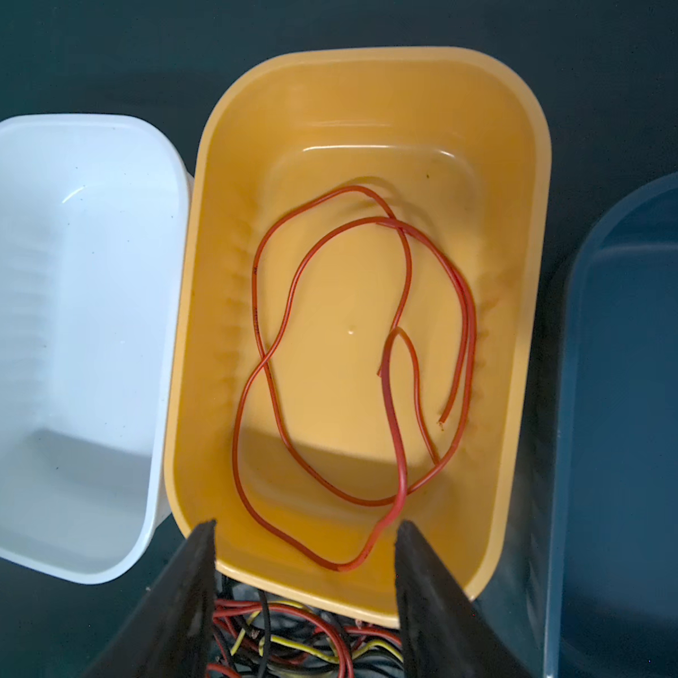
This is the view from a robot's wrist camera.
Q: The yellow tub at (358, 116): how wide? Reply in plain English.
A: That'd be about 163 mm.
